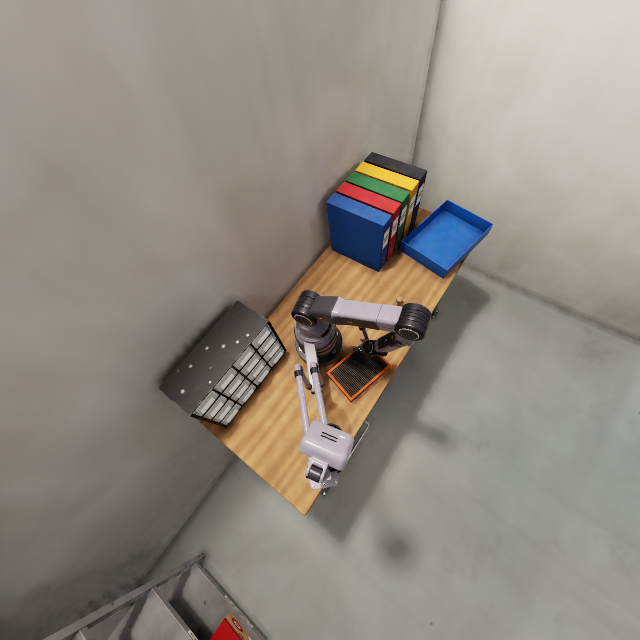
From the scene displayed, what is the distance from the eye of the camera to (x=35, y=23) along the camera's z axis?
1.436 feet

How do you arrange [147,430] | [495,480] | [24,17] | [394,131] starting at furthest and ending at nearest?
1. [495,480]
2. [394,131]
3. [147,430]
4. [24,17]

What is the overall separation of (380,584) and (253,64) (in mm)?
2297

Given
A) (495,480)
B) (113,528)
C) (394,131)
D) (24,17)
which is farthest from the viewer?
(495,480)

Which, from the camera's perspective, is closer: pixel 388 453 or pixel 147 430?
pixel 147 430

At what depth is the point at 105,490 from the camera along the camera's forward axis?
1.08 m

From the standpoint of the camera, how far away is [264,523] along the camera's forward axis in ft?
5.90

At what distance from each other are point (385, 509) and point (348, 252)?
1.50 meters

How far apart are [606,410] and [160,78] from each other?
8.774 ft

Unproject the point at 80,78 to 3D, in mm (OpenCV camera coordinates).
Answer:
(-405, -409, 505)

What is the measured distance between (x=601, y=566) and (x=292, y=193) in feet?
7.84

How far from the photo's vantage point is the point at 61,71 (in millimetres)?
483

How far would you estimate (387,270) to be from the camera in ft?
4.78

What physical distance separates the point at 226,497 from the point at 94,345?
1536 mm

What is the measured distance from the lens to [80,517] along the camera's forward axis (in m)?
1.04

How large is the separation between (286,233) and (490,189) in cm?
140.3

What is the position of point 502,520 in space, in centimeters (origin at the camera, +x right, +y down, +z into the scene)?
(102.6, 112.8, 167.7)

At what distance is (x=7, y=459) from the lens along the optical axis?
72.5 cm

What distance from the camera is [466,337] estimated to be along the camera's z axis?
85.47 inches

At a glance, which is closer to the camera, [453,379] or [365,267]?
[365,267]

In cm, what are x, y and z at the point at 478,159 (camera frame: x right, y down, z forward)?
(92.1, -93.3, 173.3)

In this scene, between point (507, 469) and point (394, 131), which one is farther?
point (507, 469)

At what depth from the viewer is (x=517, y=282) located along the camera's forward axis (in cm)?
225.4
